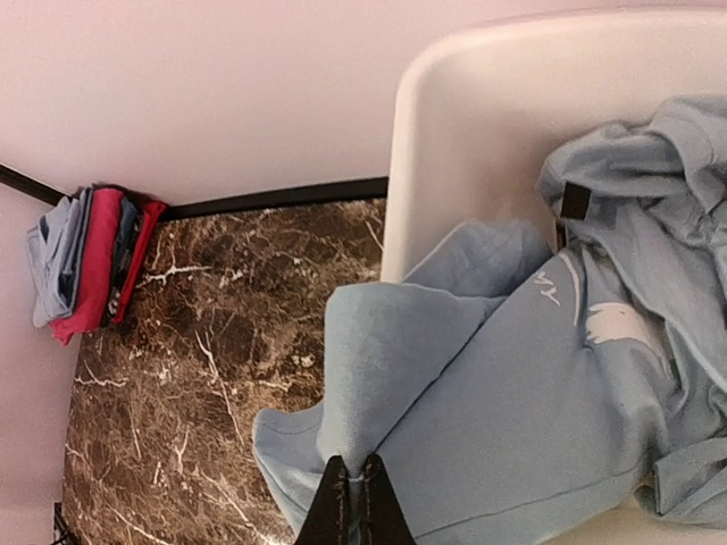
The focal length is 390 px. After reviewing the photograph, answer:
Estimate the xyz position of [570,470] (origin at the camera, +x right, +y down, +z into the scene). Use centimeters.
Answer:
(10.8, 9.8, 15.6)

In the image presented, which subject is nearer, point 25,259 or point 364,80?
point 364,80

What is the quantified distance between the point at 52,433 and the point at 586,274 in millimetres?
1016

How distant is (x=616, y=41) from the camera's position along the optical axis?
0.141 metres

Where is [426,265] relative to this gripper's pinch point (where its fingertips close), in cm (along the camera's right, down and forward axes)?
(2.9, -5.5, 5.8)

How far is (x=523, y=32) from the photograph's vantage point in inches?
6.17

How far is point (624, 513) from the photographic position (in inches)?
7.17

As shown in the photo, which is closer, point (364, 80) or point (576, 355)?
point (576, 355)

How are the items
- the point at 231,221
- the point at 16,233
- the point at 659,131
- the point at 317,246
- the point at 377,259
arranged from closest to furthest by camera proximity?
the point at 659,131
the point at 377,259
the point at 317,246
the point at 231,221
the point at 16,233

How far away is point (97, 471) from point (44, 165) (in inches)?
22.61

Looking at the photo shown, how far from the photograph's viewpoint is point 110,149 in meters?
0.454

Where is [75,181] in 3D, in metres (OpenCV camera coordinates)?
(-0.528, -0.175, 0.596)

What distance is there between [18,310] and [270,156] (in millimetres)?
697

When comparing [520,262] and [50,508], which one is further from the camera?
[50,508]

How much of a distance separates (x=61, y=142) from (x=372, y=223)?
1.587 feet

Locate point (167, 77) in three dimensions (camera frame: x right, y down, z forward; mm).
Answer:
(-167, -176, 293)

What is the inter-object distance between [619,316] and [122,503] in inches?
27.69

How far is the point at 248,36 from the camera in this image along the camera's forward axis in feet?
0.783

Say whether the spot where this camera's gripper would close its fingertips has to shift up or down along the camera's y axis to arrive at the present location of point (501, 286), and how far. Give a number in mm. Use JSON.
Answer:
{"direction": "up", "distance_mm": 45}

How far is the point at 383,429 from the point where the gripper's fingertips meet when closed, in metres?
0.014

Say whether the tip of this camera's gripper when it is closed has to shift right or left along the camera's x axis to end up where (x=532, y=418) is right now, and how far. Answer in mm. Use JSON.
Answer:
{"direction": "right", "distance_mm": 82}

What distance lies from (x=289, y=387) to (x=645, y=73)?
0.388 meters

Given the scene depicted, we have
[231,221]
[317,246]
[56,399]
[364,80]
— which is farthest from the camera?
[56,399]

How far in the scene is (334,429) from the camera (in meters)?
0.096

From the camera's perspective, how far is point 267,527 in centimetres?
33.7

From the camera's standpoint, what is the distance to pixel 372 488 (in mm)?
75

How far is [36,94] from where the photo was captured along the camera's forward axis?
32.5cm
